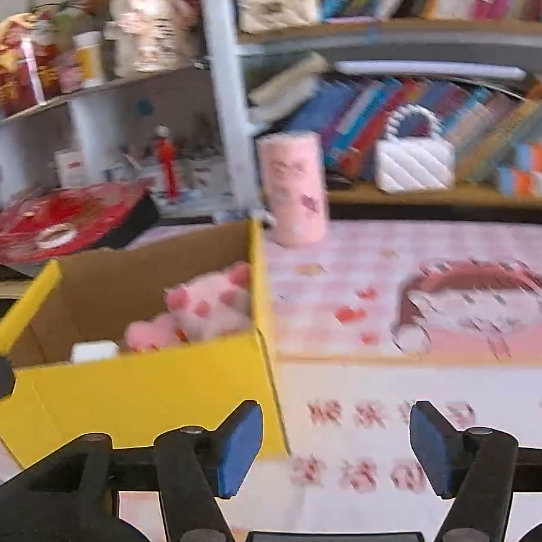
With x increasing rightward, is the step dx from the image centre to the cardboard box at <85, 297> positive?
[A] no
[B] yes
A
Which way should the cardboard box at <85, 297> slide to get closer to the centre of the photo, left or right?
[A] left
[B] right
B
